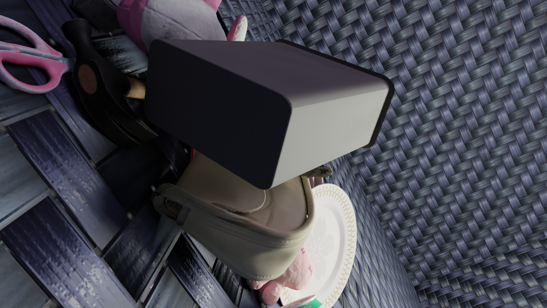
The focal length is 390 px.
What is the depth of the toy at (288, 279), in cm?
57.6
